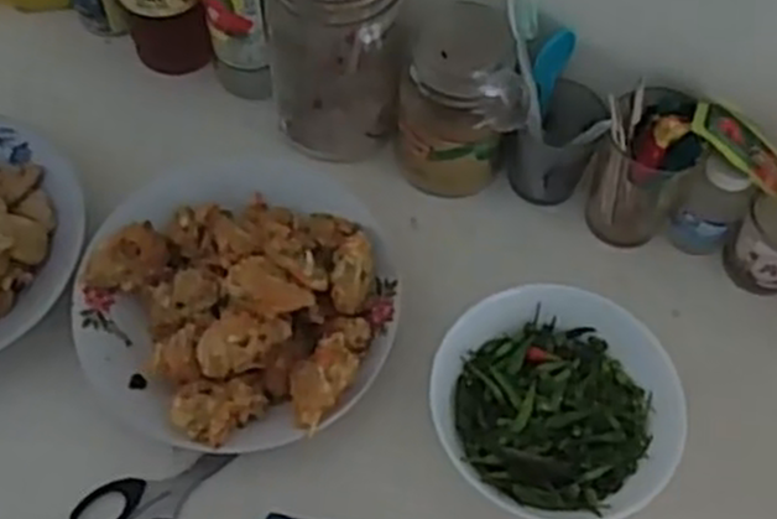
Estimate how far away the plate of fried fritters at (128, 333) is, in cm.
62.4
